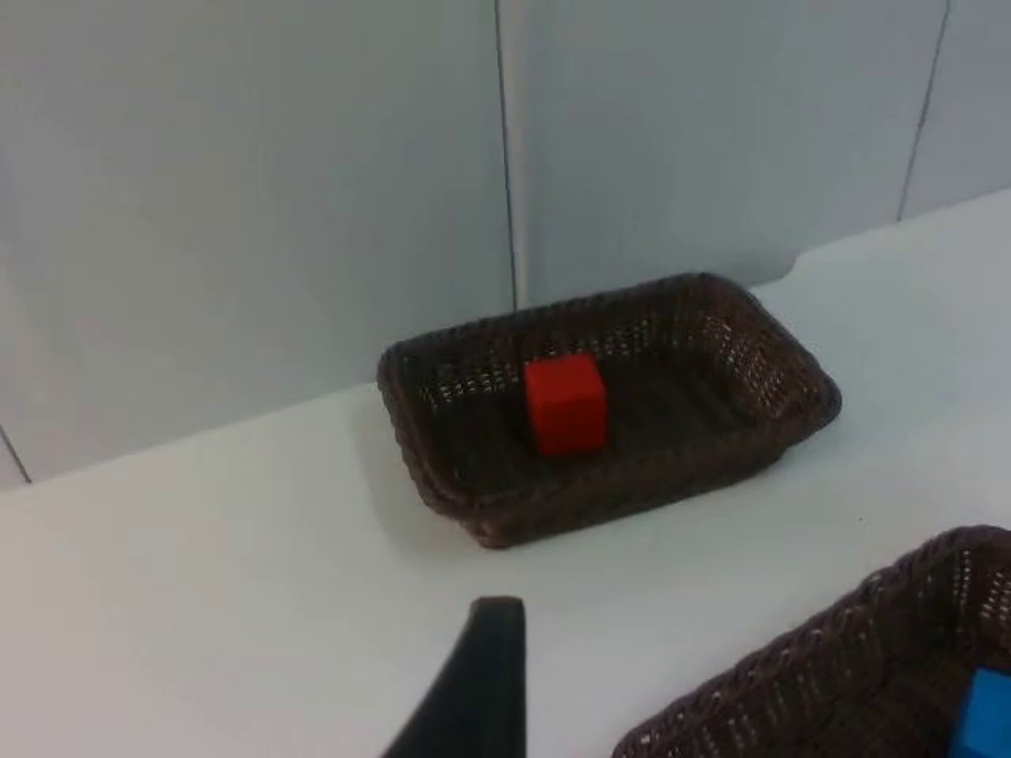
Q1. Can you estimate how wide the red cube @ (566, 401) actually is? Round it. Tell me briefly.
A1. Close to 5 cm.

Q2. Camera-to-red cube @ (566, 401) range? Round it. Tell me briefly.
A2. I'd say 67 cm.

